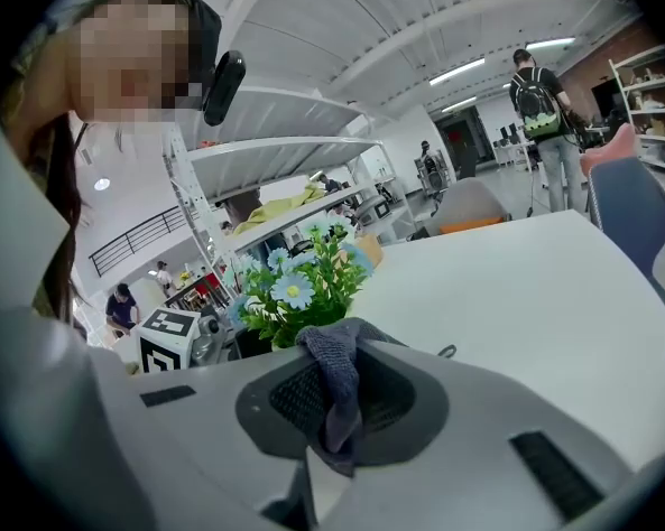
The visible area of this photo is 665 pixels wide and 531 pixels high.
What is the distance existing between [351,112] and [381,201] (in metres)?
1.058

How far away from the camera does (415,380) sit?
6.1 centimetres

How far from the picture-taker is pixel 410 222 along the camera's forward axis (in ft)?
6.510

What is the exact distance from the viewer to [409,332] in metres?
0.196

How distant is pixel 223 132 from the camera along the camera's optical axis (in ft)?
3.131

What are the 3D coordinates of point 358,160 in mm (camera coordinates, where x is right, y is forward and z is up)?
(323, 1987, 1381)

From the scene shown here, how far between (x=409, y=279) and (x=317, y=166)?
176.4 centimetres

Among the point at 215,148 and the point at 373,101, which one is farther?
the point at 373,101

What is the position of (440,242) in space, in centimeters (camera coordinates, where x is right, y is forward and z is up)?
(25.8, 35.9, 5.4)

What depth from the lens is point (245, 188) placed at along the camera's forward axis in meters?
1.207

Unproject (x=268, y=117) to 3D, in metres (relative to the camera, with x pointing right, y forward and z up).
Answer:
(-0.529, 1.037, 1.161)

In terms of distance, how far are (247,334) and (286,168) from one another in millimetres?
1474

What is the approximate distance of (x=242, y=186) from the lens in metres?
1.183

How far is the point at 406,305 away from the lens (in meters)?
0.243

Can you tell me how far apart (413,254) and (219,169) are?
1023mm

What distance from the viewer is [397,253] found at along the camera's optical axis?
16.68 inches

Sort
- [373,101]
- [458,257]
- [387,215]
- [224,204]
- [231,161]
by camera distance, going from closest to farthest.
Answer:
[458,257] < [231,161] < [224,204] < [387,215] < [373,101]

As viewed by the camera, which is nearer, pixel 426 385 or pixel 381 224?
pixel 426 385

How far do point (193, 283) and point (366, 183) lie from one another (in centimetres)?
207.8

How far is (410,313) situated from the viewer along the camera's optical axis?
22.4 centimetres

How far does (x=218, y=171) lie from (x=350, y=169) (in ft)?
5.702

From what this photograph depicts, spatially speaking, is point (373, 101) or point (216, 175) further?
point (373, 101)

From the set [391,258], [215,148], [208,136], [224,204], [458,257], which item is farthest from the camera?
[224,204]
